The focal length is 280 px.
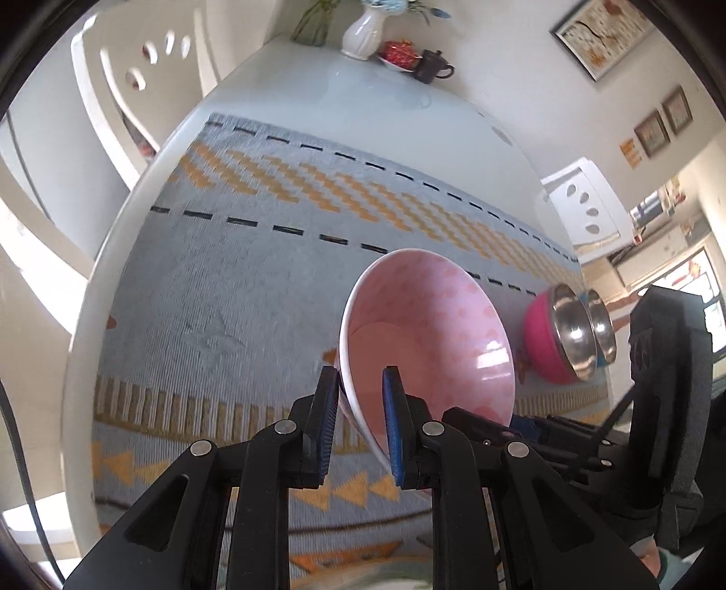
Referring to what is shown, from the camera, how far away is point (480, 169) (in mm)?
434

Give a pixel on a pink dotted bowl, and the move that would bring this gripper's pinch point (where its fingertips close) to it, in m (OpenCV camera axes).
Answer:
[435,336], offset (0.058, -0.010, 0.076)

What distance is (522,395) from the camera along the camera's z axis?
10.03 inches

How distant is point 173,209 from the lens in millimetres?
185

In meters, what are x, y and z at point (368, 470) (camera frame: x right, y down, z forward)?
(0.006, 0.117, 0.170)

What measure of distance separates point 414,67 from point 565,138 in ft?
2.207

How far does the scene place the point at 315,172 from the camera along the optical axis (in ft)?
0.855

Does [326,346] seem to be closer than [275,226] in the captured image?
Yes

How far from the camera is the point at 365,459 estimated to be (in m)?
0.172

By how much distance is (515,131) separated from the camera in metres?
0.760

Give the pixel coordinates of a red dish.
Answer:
(399, 52)

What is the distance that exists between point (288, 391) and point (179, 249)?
0.134 metres

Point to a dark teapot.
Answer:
(433, 65)

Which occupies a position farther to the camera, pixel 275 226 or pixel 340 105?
pixel 340 105

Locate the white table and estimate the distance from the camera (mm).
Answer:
[344,105], 351 mm

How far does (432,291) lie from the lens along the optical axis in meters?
0.189

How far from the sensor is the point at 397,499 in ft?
0.548

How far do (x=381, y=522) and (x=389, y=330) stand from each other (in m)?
0.146

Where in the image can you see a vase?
(363,32)

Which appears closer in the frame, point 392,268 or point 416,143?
point 392,268

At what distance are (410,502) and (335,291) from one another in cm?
17.6

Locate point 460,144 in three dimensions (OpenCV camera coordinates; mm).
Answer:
(195, -307, 453)
